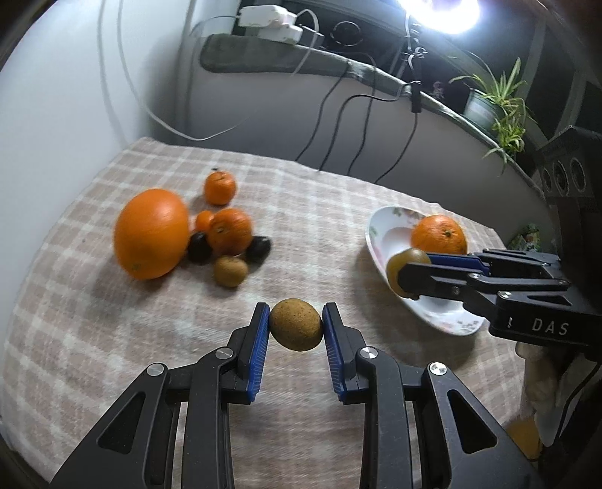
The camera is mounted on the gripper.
from the camera's view, the small tan fruit seen at (295, 325) is, relative to the white floral plate seen at (389, 228), on the left.
The vertical direction in the picture that takes the white floral plate seen at (389, 228) to the small tan fruit seen at (295, 325) is down.
In terms of distance from the viewer, the small tan fruit seen at (295, 325) is, compared with the white floral plate seen at (389, 228), closer.
